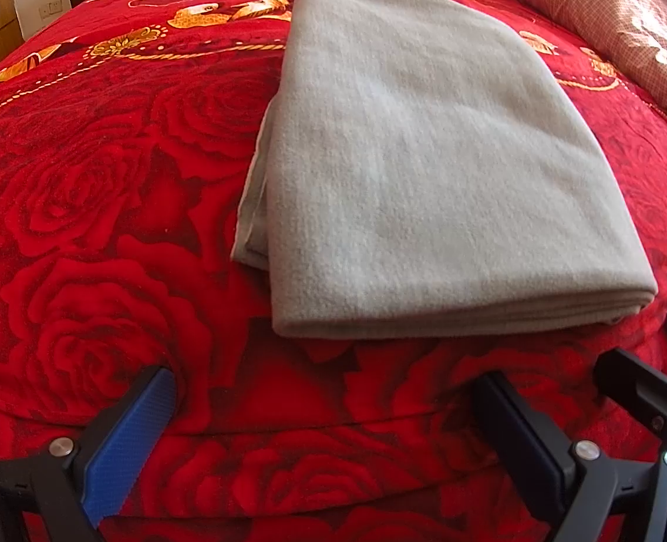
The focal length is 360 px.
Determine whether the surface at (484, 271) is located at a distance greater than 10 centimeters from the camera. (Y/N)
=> N.
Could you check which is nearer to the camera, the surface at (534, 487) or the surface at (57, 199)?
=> The surface at (534, 487).
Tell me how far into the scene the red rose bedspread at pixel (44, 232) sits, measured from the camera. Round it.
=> 11 centimeters.
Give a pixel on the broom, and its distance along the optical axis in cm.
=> This image doesn't seem to have a broom in it.
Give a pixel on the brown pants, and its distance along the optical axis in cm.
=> No brown pants in view, so I can't say.
